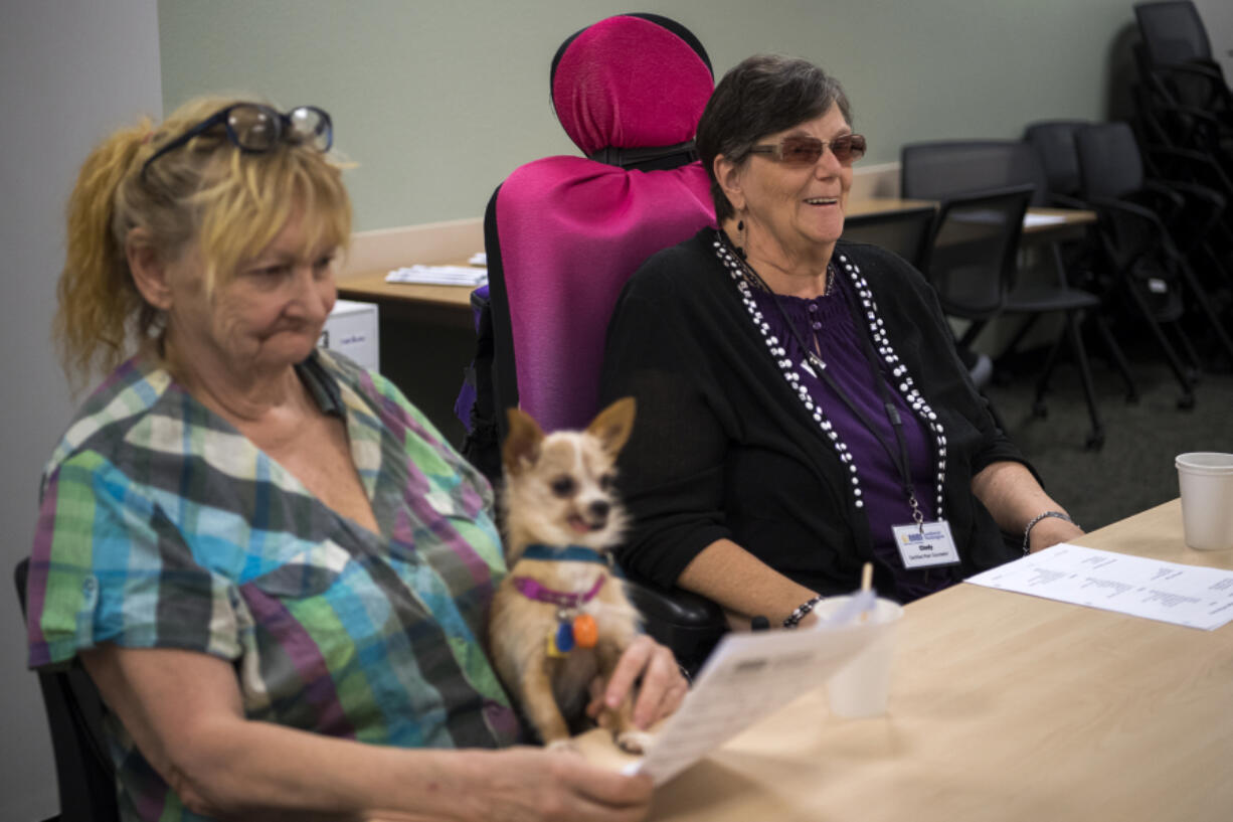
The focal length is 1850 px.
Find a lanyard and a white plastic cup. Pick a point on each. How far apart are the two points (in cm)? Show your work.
Lanyard: pixel (852, 406), depth ≈ 198.3 cm
White plastic cup: pixel (863, 667), depth ≈ 149.8 cm
Gap across the image ≈ 21.9 cm
Depth gap = 198.3 − 149.8 = 48.5 cm
Distance = √(gap across the image² + depth gap²) = √(21.9² + 48.5²) = 53.2 cm
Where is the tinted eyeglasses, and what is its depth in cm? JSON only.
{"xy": [260, 130], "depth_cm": 139.5}
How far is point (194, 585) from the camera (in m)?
1.366
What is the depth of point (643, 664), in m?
1.404
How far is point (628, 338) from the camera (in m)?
1.931
